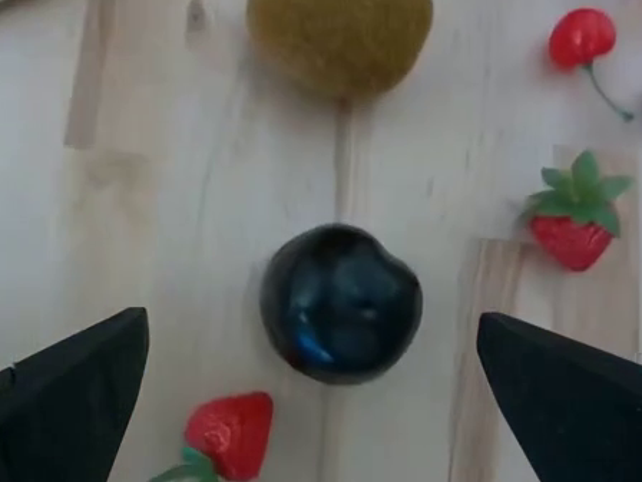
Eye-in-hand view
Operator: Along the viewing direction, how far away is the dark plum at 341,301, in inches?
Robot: 5.8
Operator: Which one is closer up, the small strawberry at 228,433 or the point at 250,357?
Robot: small strawberry at 228,433
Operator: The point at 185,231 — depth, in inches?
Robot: 7.4
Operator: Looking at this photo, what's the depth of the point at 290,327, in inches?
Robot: 5.9
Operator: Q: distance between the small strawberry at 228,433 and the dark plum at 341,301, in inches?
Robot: 2.4
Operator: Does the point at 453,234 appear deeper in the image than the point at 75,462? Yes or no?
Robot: yes
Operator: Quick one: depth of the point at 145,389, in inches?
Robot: 7.0
